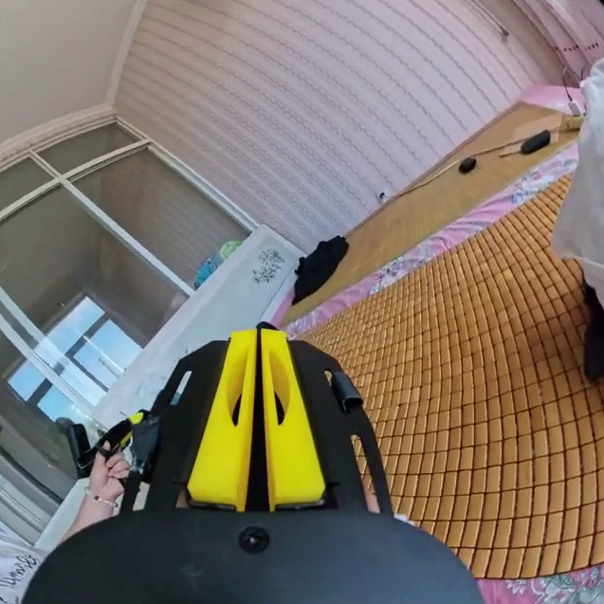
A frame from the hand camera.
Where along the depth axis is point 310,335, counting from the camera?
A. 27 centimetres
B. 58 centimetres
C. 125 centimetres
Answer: C. 125 centimetres
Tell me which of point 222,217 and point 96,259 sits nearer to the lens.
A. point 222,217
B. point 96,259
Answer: B. point 96,259
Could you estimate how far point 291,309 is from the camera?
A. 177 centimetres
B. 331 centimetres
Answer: A. 177 centimetres
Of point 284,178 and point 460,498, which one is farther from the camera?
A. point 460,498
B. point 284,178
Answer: B. point 284,178
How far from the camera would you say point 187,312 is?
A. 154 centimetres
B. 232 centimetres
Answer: A. 154 centimetres
